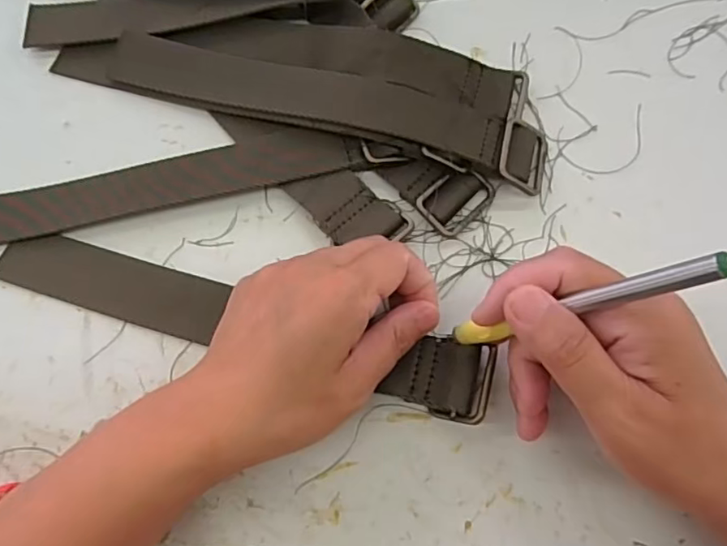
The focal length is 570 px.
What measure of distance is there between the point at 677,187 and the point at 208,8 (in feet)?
1.004

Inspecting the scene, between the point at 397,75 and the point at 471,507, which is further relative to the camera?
the point at 397,75

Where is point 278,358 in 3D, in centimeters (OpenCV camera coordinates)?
(-3.5, 3.5, 23.7)

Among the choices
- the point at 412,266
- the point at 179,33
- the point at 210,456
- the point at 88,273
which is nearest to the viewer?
the point at 210,456

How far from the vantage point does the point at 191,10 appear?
0.362 meters

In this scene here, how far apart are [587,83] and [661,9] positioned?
77mm

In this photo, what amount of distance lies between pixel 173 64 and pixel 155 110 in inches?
1.23

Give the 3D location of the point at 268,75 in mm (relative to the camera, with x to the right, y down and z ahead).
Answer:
(-59, -122, 346)

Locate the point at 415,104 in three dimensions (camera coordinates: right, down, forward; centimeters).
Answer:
(2.9, -9.8, 32.7)

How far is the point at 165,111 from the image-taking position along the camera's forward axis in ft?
1.144

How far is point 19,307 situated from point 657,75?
0.395 meters

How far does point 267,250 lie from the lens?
321 mm

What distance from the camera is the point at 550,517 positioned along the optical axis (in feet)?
0.901

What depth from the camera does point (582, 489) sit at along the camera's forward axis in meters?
0.278

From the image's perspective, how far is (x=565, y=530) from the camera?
273 millimetres

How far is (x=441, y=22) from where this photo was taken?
36.5 cm

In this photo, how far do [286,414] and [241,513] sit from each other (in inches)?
2.73

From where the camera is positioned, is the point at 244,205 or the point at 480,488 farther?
the point at 244,205

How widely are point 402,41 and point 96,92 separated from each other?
0.637 feet

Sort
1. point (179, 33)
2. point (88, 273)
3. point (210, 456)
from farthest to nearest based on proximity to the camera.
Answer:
point (179, 33), point (88, 273), point (210, 456)

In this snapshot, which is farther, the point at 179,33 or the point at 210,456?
the point at 179,33

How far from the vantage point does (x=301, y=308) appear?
0.243 metres

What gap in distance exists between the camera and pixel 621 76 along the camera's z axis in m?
0.350
